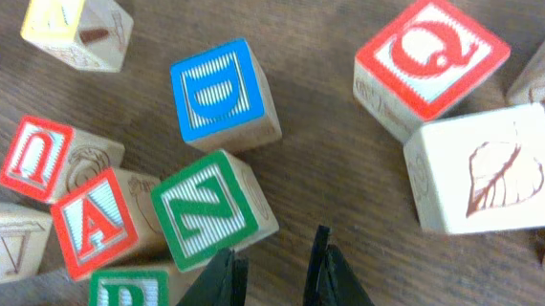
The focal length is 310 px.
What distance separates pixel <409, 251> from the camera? 10.9 centimeters
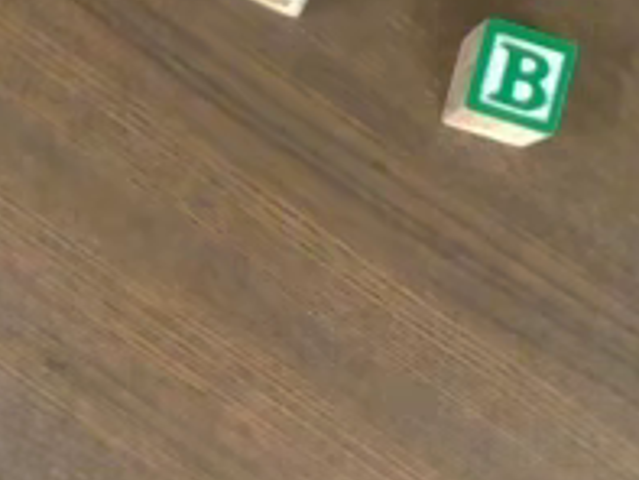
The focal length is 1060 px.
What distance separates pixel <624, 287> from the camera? 35.4 centimeters
